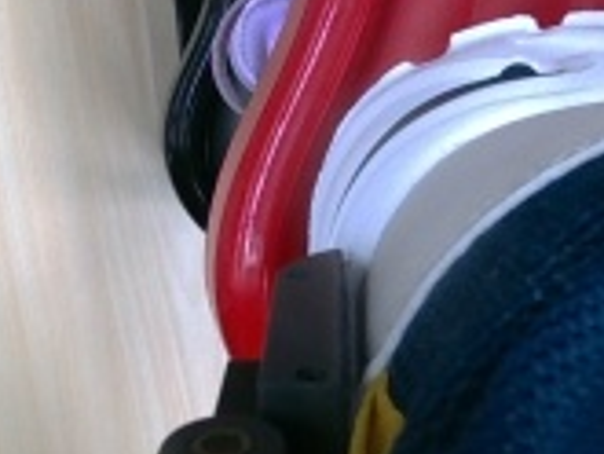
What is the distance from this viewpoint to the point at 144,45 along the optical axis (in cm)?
46.1

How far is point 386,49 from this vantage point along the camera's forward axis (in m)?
0.171

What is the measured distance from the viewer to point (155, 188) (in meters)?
0.481

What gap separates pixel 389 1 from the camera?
0.554 feet

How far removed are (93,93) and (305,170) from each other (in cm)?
31.8

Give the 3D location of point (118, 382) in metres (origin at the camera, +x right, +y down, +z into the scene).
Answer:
(-0.115, 0.099, 0.506)

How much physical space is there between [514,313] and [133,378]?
462 mm

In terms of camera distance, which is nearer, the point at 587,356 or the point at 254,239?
the point at 587,356

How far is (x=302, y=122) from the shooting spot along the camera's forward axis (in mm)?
171

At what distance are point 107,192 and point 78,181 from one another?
0.058ft

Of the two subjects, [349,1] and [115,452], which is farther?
[115,452]

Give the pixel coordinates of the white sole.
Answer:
(426, 133)

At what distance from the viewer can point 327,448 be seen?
0.263 ft

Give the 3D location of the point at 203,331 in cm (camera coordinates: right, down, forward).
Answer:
(-6.2, 6.7, 50.9)

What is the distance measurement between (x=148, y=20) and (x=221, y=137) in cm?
13.0

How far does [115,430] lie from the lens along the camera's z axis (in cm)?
51.4

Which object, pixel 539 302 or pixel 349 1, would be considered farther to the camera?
pixel 349 1

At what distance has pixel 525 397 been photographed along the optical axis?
0.225ft
